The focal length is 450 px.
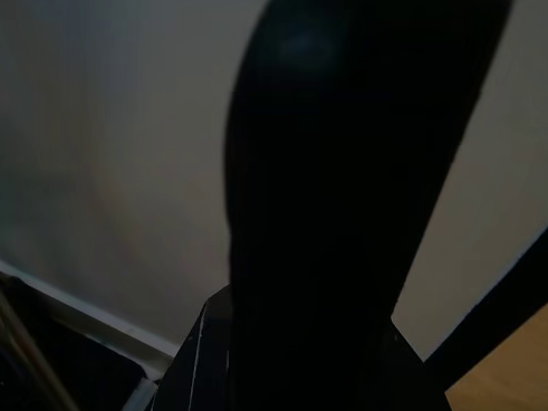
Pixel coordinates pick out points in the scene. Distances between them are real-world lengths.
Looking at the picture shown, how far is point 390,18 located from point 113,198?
1.475 ft

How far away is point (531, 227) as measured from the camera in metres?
0.337

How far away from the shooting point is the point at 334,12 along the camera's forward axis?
74 millimetres

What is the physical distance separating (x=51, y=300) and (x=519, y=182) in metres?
0.663

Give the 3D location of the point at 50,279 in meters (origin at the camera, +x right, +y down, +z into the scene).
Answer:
(-0.345, 0.114, 0.668)

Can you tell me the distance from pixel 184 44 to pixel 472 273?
0.964 ft

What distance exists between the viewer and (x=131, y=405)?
630 millimetres

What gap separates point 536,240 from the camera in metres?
0.343

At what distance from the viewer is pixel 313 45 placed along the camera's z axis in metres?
0.063

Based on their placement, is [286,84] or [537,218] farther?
[537,218]

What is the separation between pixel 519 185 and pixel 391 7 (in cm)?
27.2

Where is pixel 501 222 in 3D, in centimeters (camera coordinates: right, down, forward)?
(16.6, 1.3, 34.2)

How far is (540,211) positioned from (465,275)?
0.081 m

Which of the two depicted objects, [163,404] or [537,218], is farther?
[537,218]

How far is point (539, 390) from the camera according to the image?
0.863 m

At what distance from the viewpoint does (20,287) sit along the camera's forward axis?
67.7 centimetres

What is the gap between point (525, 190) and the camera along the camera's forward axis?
0.321 meters

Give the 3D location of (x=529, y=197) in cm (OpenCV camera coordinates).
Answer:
(17.5, -0.6, 32.3)

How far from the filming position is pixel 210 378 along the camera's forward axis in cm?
7.5

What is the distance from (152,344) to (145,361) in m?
0.050
